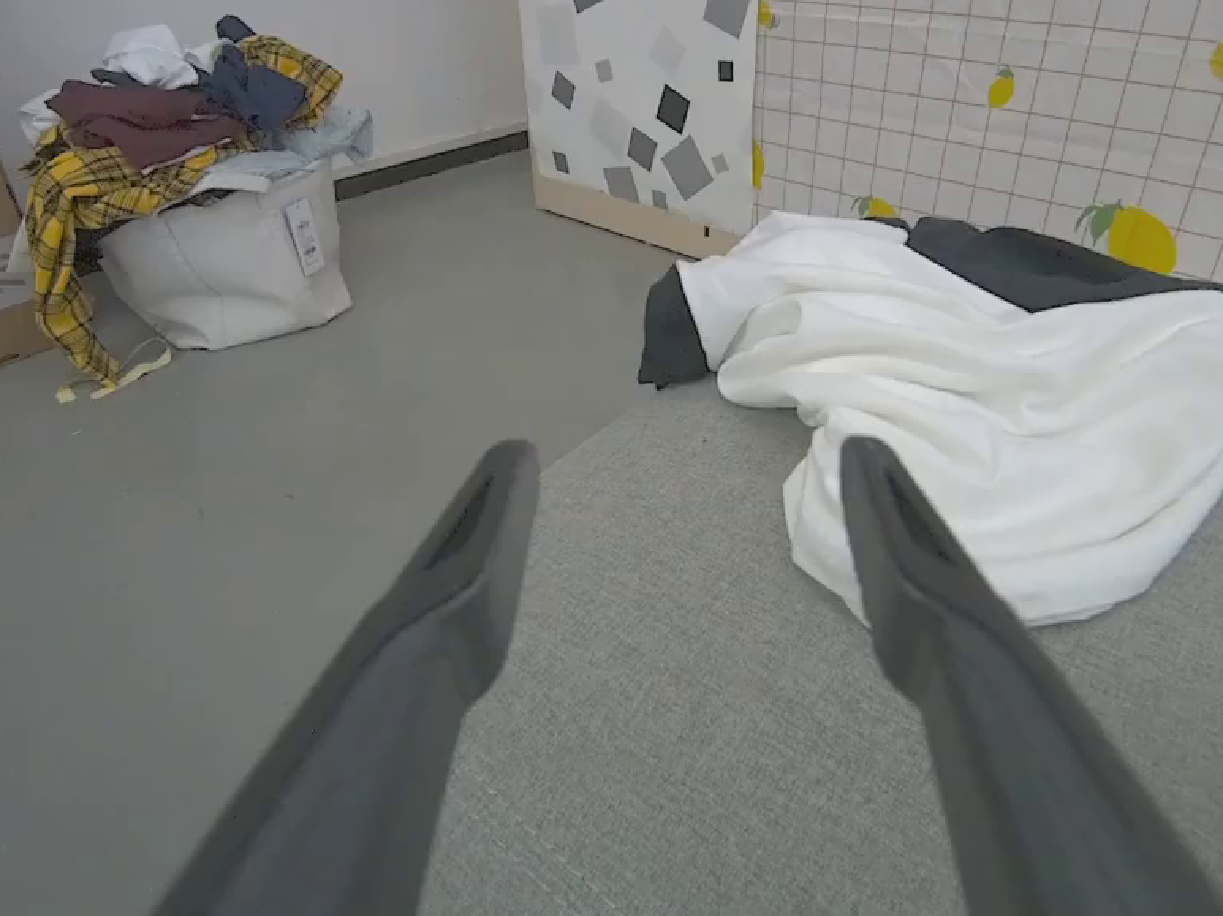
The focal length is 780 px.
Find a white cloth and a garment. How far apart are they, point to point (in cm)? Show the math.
White cloth: at (1063, 415), depth ≈ 30.3 cm
Garment: at (149, 122), depth ≈ 100.7 cm
Offset in the image plane ≈ 91.4 cm
Depth offset = 100.7 - 30.3 = 70.4 cm
Total distance = √(offset in the image plane² + depth offset²) = √(91.4² + 70.4²) = 115.4 cm
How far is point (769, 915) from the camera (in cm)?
19.7
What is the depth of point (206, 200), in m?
1.08
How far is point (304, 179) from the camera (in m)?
1.17
